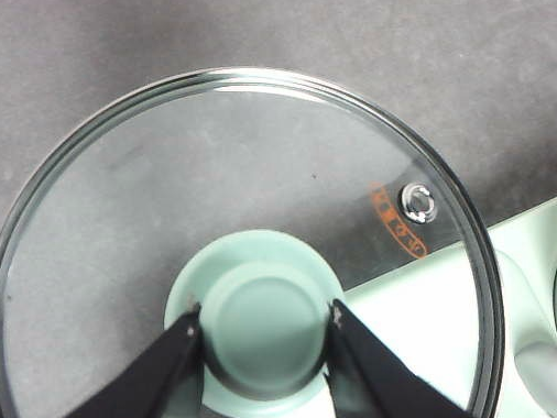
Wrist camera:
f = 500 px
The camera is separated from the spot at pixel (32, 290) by 0.35 metres.
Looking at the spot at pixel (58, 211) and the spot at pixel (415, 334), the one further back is the spot at pixel (58, 211).
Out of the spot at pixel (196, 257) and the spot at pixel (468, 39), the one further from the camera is the spot at pixel (468, 39).
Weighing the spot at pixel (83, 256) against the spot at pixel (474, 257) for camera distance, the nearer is the spot at pixel (474, 257).
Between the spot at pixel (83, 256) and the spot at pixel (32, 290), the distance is 0.04 metres.
